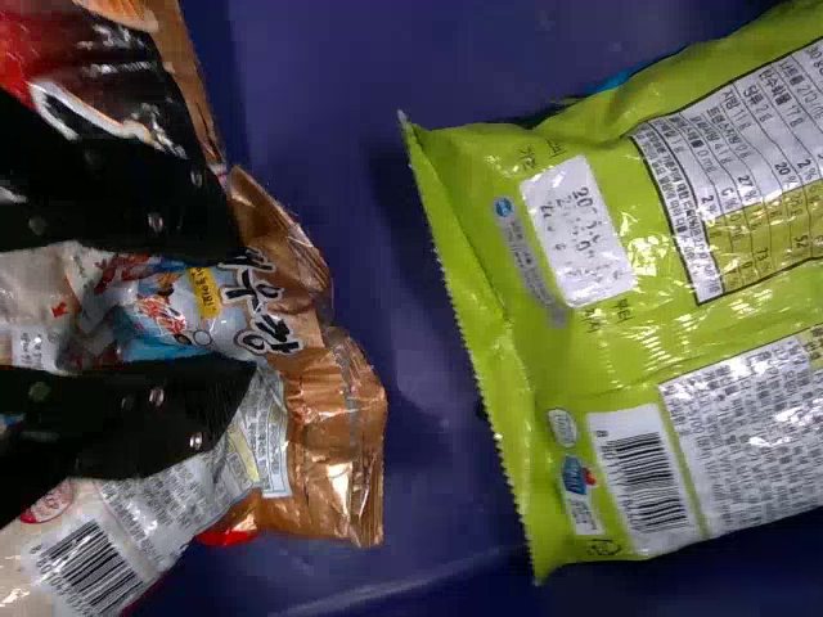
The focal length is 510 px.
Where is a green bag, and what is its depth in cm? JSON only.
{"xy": [566, 373], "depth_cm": 15.6}
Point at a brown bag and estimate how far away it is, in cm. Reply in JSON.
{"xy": [337, 444], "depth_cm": 15.4}
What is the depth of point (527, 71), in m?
0.197
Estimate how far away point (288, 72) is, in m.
0.201
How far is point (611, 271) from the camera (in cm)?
14.4
